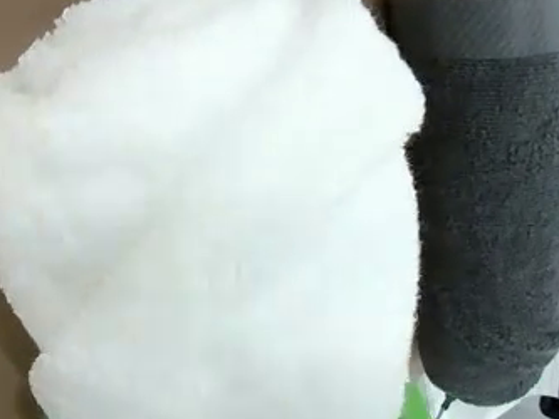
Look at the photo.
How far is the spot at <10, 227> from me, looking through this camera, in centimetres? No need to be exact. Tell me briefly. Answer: The estimated depth of the spot at <10, 227> from the camera is 9 cm.
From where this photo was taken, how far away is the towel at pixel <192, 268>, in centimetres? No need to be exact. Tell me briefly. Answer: Relative to the camera, the towel at pixel <192, 268> sits at a depth of 9 cm.
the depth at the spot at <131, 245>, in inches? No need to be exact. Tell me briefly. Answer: From the lens, the spot at <131, 245> is about 4 in away.
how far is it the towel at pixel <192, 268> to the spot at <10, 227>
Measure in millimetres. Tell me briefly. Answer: The straight-line distance between the towel at pixel <192, 268> and the spot at <10, 227> is 31 mm.
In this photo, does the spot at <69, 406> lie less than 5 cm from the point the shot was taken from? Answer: nope
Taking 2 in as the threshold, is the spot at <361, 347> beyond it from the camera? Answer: yep
